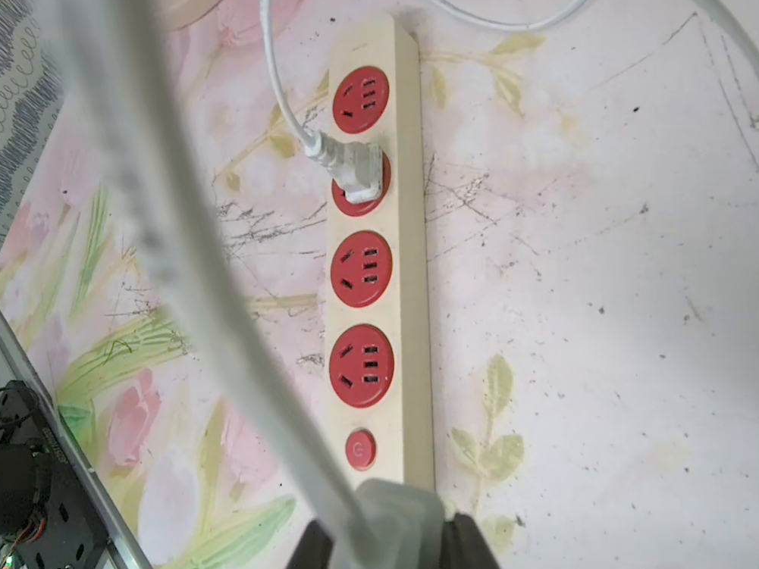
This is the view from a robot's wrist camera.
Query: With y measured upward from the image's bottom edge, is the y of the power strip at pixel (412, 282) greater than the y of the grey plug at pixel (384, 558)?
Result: yes
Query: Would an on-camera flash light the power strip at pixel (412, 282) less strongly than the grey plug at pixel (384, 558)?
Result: yes
